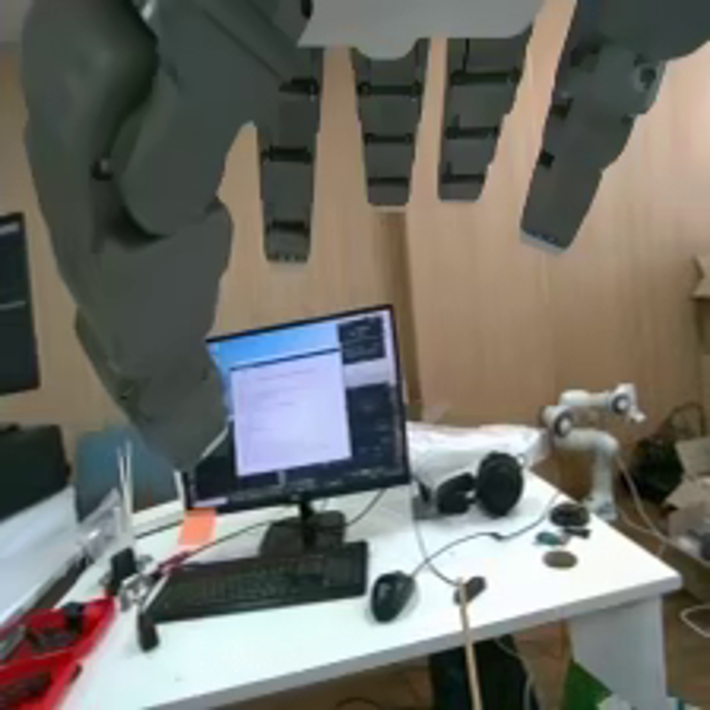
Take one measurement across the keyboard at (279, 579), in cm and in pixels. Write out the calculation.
Real span ~ 41.9 cm
Opposite edges: (157, 597), (364, 568)
Span in the image = sqrt((364 - 157)**2 + (597 - 568)**2) = 209 px
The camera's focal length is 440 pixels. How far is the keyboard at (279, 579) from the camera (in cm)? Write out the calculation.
Distance from the camera = focal length * real span / span in the image = 440 * 41.9 / 209 = 88.2 cm
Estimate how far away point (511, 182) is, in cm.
250.4
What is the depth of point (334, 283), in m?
2.61
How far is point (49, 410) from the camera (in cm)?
247.9
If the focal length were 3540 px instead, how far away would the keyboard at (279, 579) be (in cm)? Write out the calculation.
Distance from the camera = focal length * real span / span in the image = 3540 * 41.9 / 209 = 709.7 cm
